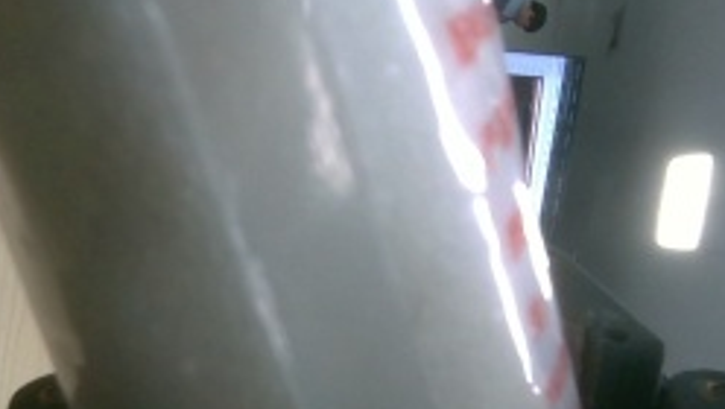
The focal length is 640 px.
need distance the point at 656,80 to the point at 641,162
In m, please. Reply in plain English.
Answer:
As the crow flies, the point at 656,80 to the point at 641,162 is 0.297 meters.
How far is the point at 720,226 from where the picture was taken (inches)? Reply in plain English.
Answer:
Looking through the camera, the point at 720,226 is about 86.7 inches away.
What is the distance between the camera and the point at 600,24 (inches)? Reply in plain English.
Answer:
Relative to the camera, the point at 600,24 sits at a depth of 104.4 inches.
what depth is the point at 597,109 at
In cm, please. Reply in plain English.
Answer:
The camera is separated from the point at 597,109 by 267.7 centimeters.
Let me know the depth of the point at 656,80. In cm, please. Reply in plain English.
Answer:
From the viewpoint of this photo, the point at 656,80 is 243.9 centimeters away.
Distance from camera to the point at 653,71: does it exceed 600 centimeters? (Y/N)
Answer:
N
